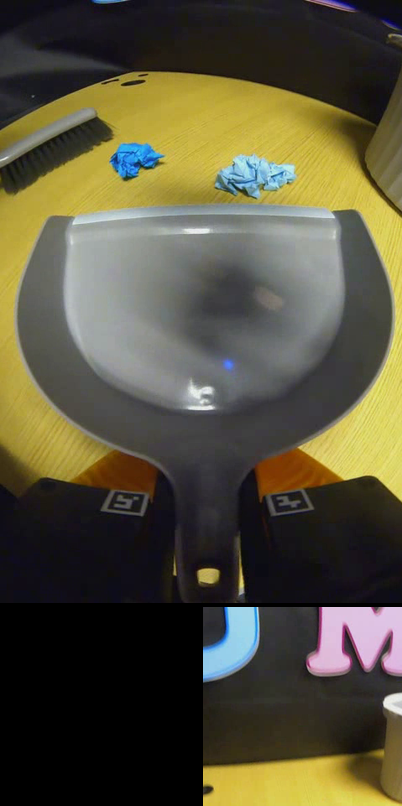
Question: What's the camera depth reading for the spot at (236, 666)?
Answer: About 43.0 cm.

Question: Depth of the spot at (337, 610) from the viewer?
Answer: Close to 44.4 cm.

Question: The spot at (315, 687) nearer to the lens than the spot at (248, 628)? Return a boolean.
Answer: false

